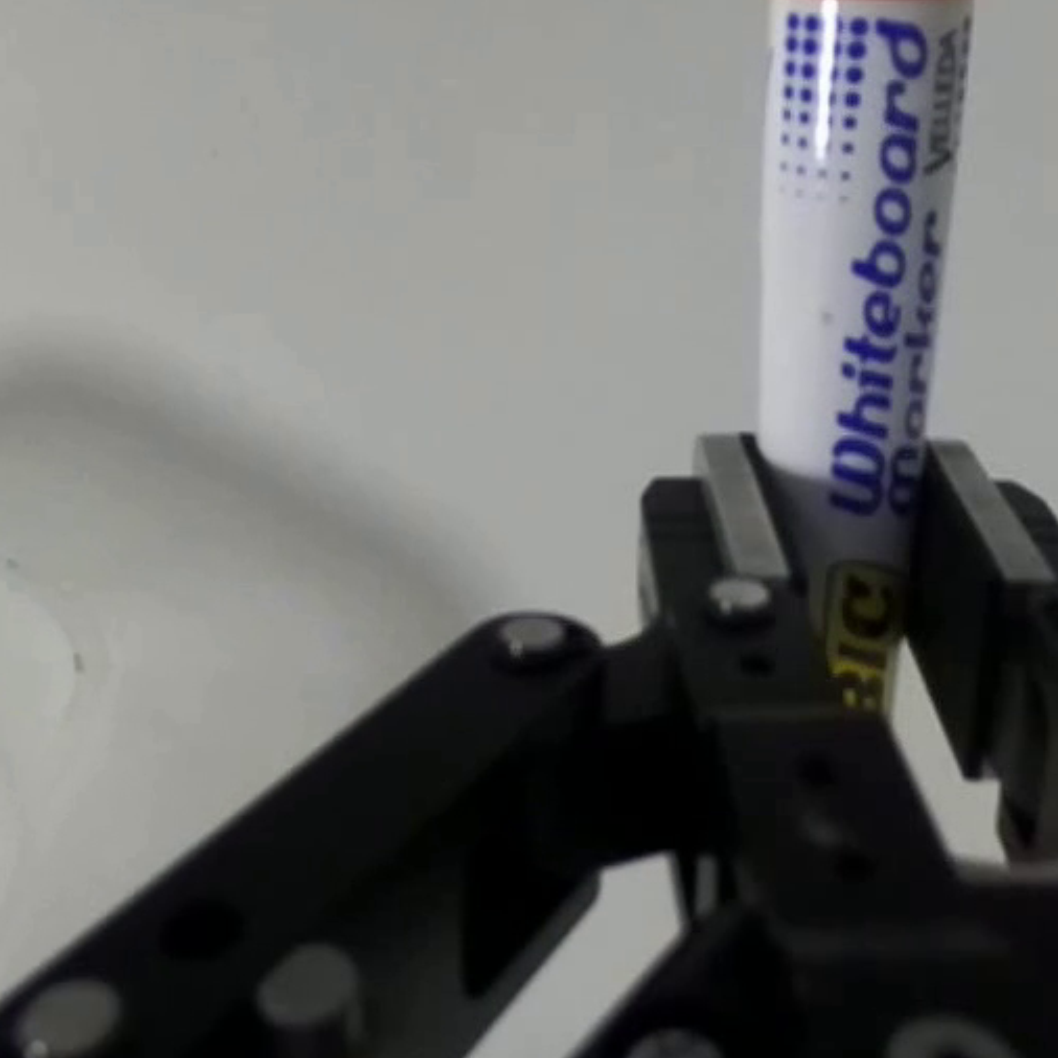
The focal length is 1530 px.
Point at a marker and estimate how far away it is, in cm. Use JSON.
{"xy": [868, 220], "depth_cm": 14.7}
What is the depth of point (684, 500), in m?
0.16
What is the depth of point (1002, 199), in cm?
24.8
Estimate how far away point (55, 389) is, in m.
0.27
